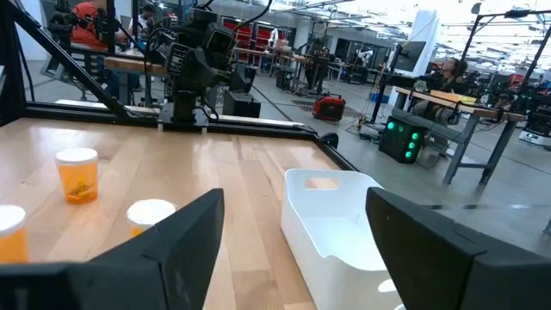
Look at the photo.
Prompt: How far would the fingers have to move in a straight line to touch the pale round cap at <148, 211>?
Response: The distance from the fingertips to the pale round cap at <148, 211> is 22.5 centimeters.

